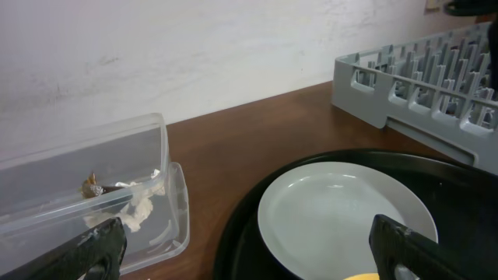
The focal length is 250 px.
Question: Is the plate at pixel (342, 210) less than 50 cm from the gripper's fingertips? Answer yes or no.
Answer: Yes.

